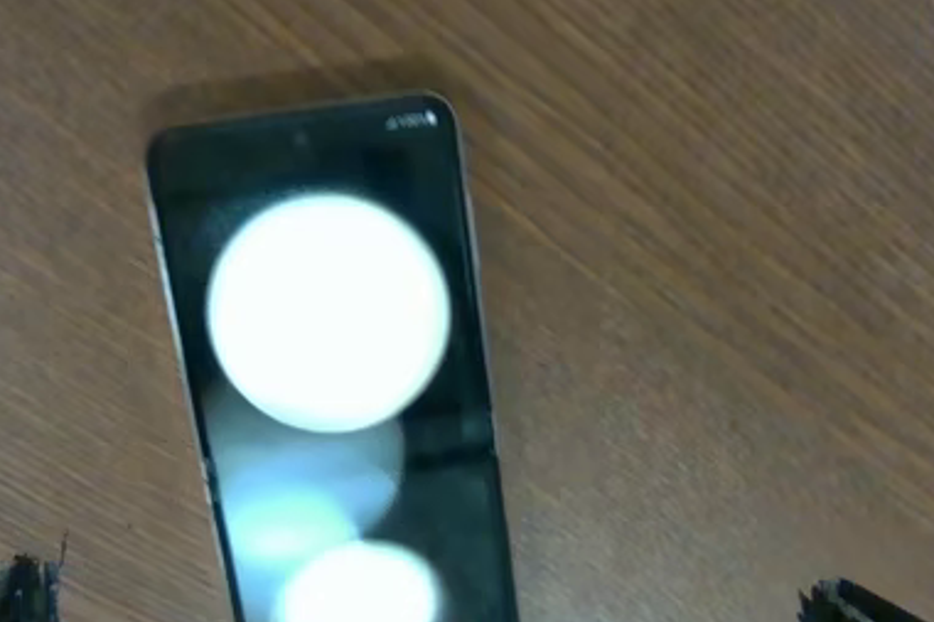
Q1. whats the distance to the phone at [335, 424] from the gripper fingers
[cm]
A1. around 10 cm

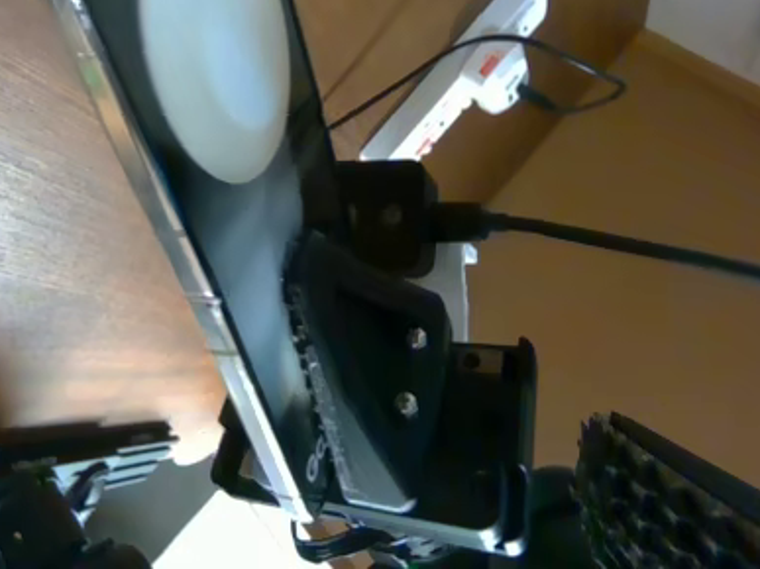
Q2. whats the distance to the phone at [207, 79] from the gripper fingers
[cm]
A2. around 7 cm

